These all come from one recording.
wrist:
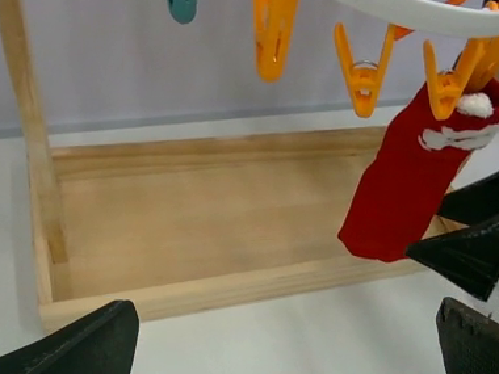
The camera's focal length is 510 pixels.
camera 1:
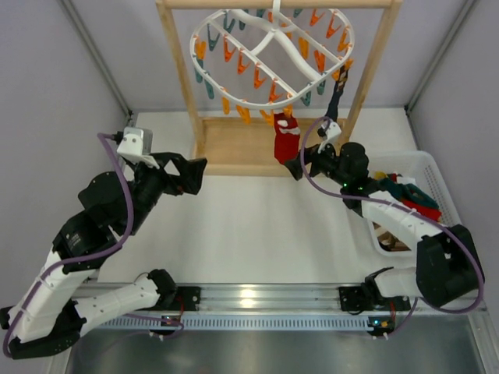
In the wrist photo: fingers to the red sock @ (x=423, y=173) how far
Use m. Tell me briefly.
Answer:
The red sock @ (x=423, y=173) lies roughly 0.310 m from the fingertips.
